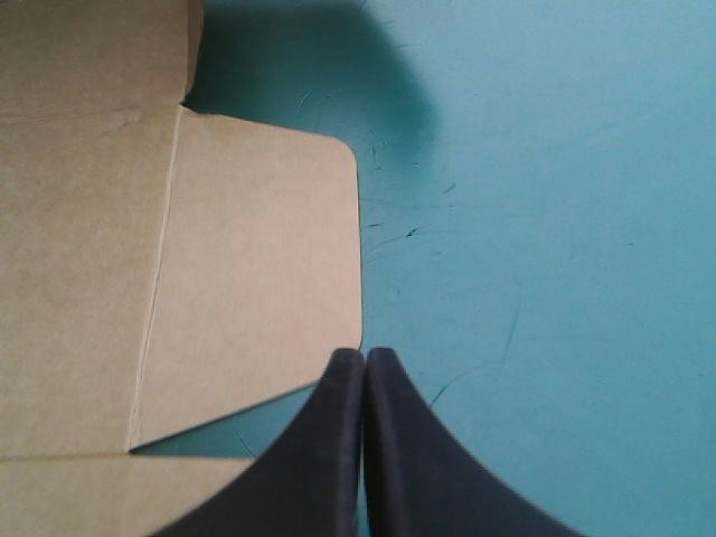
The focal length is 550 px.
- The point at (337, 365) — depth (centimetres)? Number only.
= 10.7
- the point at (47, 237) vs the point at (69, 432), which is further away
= point at (47, 237)
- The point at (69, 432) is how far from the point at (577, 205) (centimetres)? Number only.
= 24.9
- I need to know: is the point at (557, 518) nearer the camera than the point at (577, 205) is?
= yes
